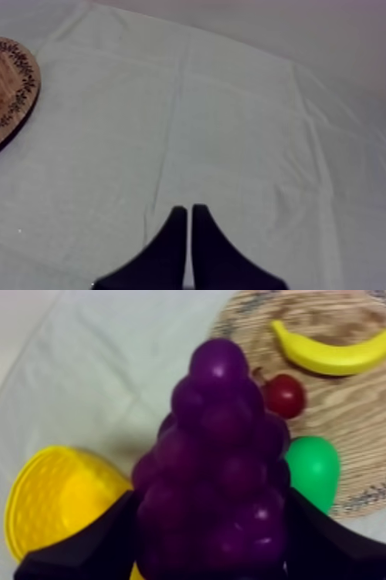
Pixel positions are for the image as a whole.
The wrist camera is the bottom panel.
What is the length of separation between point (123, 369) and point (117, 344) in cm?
3.7

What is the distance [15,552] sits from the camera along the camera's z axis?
32.2 cm

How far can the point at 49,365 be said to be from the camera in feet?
1.365

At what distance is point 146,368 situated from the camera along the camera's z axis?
0.381m

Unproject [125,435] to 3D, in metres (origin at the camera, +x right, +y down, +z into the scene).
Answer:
(-0.091, 0.001, 0.394)

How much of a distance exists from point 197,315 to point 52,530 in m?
0.371

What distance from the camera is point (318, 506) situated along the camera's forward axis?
295mm

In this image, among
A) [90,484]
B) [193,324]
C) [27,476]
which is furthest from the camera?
[90,484]

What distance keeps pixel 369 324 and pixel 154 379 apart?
0.288 m

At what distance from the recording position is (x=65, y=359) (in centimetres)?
40.9

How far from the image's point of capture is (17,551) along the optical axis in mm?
328

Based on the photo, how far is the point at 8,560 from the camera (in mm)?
470

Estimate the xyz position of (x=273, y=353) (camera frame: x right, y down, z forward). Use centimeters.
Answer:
(9.6, -9.8, 34.2)

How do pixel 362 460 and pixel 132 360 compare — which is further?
pixel 132 360

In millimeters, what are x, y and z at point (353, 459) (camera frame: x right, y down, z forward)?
(196, 30, 326)

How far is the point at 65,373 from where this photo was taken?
0.410 meters

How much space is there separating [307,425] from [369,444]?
0.086 m

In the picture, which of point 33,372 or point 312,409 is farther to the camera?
point 33,372

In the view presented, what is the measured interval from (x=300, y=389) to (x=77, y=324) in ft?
1.074

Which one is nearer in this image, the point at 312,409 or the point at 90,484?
the point at 312,409

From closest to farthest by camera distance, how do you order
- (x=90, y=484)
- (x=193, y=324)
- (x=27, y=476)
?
(x=27, y=476)
(x=193, y=324)
(x=90, y=484)

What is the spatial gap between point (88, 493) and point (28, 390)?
0.645ft

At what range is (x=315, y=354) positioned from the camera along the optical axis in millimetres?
299
